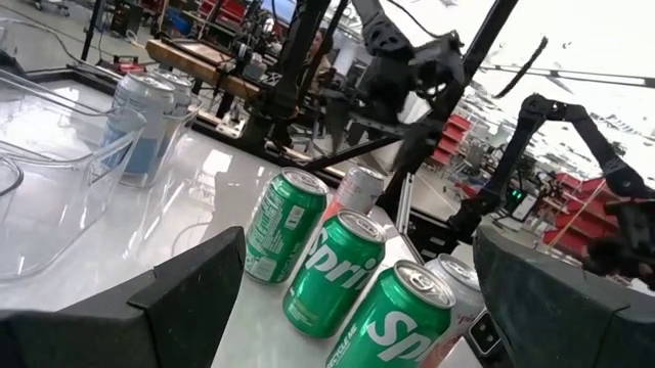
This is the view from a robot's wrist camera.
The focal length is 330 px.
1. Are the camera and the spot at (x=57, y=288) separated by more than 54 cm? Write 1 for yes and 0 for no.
0
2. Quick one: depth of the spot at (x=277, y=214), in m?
0.341 m or so.
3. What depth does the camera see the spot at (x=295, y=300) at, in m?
0.332 m from the camera.
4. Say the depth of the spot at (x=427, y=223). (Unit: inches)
About 36.9 in from the camera.
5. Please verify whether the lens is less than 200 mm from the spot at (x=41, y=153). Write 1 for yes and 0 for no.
0
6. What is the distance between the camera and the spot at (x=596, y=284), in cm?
About 6.9 cm.
